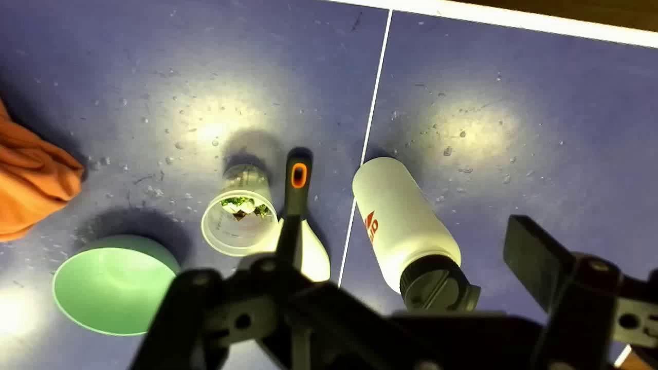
Could you figure out which of the spot at <157, 85> and the brush @ <296, 201> is farther away?

The brush @ <296, 201> is the more distant one.

How far does the camera sit from the spot at <513, 308>?

I'd estimate 79.0 centimeters.

Estimate the true distance between the spot at <598, 20> and the brush @ <296, 201>.

48.5 centimeters

What's the distance to the spot at <439, 80> from the camera position?

It's about 52.6 centimeters away.

